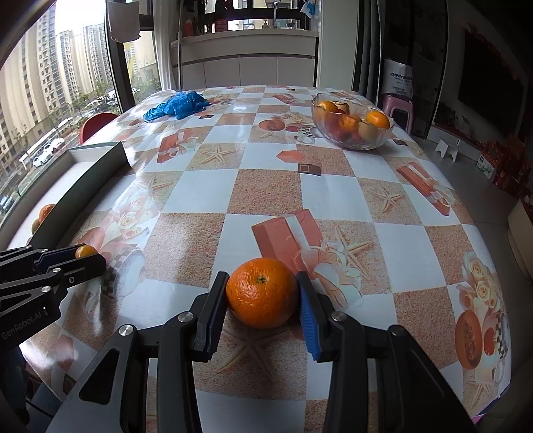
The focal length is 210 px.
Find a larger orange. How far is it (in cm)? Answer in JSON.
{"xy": [262, 289], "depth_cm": 9.2}
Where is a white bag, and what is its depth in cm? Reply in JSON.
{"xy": [393, 74], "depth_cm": 96.8}
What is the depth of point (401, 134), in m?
0.29
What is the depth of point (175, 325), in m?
0.07
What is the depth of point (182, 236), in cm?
15.2
